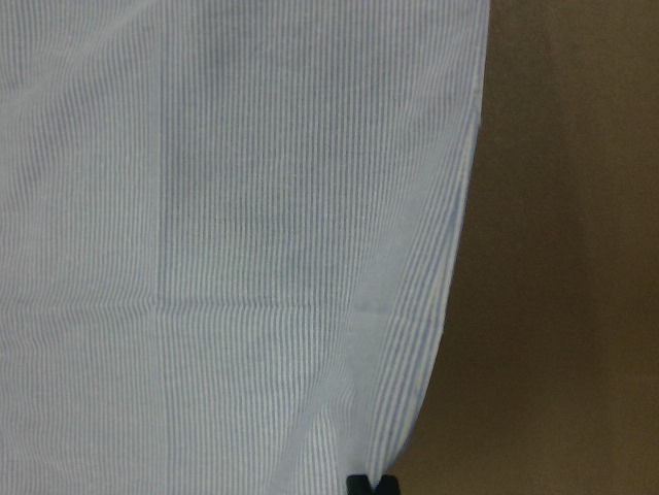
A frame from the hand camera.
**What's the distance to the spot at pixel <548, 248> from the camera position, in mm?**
201 mm.

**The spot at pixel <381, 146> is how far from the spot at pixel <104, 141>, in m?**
0.133 m.

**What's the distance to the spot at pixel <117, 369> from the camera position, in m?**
0.231 m.

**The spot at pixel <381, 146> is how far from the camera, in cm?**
21.0 cm.

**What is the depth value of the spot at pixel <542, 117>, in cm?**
20.2 cm.

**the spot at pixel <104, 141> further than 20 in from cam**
No.

